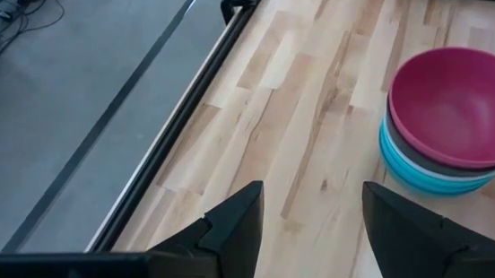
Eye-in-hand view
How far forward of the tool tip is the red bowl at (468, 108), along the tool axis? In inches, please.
around 10.5 inches

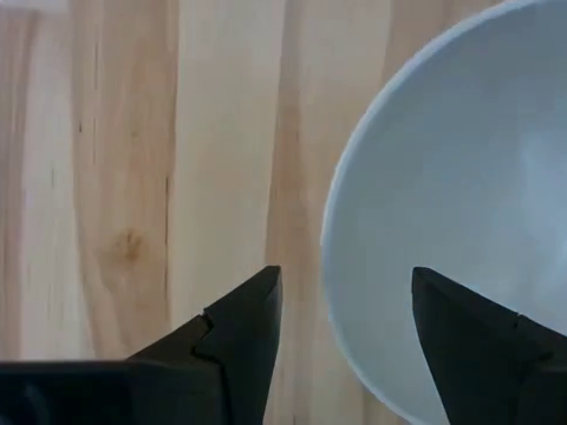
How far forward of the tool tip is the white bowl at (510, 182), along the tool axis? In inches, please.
around 2.7 inches

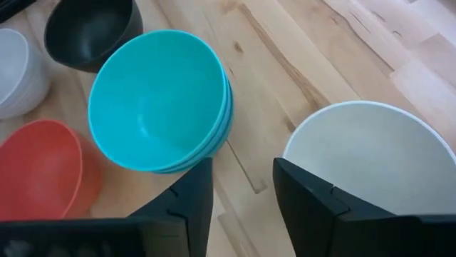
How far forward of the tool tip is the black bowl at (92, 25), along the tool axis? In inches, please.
around 12.9 inches

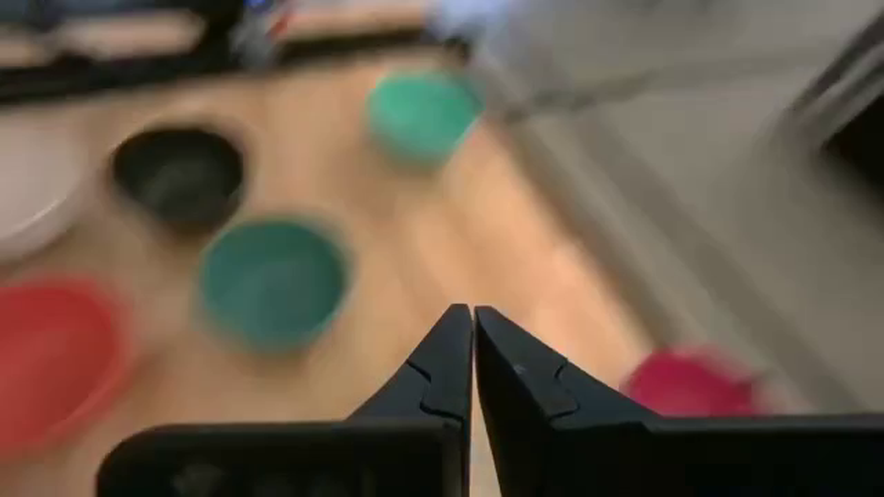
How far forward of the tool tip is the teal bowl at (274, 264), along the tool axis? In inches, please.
around 14.2 inches

